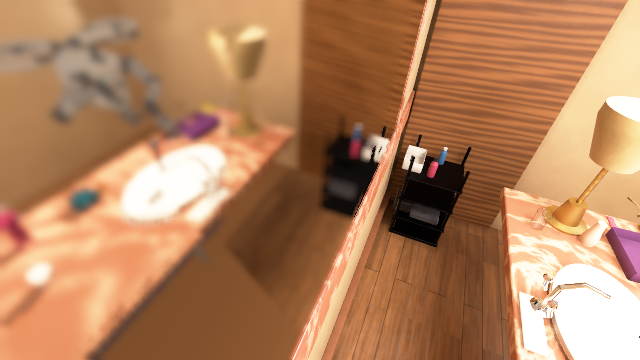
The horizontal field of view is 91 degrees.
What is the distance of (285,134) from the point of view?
0.351 m

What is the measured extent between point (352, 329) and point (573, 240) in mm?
1294

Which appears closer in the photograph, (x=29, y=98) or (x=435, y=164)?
(x=29, y=98)

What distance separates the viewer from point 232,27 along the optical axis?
214 mm

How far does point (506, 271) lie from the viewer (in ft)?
4.585

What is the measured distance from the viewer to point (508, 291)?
131.3 centimetres

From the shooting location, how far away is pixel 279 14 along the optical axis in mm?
266

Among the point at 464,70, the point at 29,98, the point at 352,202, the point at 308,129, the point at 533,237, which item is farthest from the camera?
the point at 464,70

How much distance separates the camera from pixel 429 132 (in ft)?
7.877

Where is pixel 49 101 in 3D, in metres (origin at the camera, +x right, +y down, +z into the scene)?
(-0.108, -0.031, 0.125)

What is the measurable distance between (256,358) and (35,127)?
19.25 inches

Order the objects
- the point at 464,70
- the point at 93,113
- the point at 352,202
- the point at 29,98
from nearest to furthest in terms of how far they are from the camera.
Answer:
1. the point at 29,98
2. the point at 93,113
3. the point at 352,202
4. the point at 464,70

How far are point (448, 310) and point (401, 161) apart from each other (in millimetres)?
1178

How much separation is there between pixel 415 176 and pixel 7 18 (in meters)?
2.291

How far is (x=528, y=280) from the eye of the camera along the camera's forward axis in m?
1.326

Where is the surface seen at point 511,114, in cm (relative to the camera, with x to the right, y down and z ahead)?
(128.8, -44.0, 210.6)

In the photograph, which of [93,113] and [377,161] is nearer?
[93,113]

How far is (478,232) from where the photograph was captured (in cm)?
267.9

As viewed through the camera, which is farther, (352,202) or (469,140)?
(469,140)

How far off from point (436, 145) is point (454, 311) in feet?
3.939

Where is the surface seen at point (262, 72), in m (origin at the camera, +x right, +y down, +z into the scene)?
(-0.049, -0.092, 0.268)

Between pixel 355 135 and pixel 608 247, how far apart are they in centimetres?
156.8

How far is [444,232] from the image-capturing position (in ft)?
8.707
